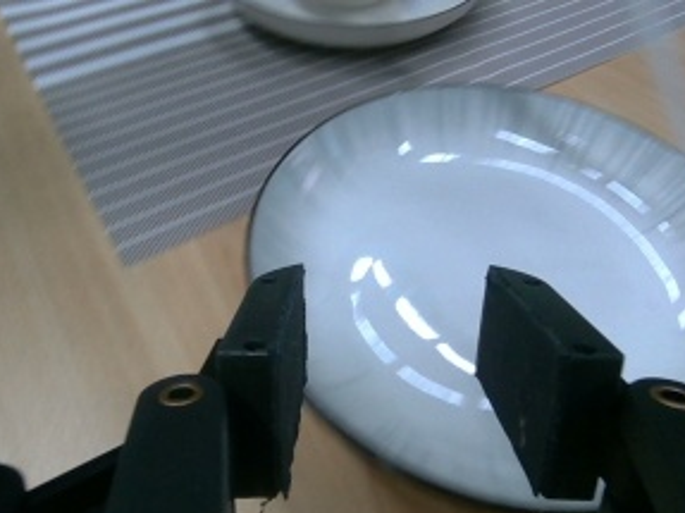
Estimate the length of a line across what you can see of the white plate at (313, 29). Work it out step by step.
Real size ≈ 11.0 cm
Edges: (256, 23), (447, 23)
Apparent size = 447 − 256 = 191 px
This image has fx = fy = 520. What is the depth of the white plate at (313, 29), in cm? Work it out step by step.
Depth = focal length × real size / apparent size = 520 × 11.0 / 191 = 29.9 cm
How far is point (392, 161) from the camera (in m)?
0.227
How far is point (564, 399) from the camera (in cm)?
6.8
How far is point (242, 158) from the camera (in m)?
0.258
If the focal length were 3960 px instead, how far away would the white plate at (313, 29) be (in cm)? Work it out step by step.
Depth = focal length × real size / apparent size = 3960 × 11.0 / 191 = 228.1 cm
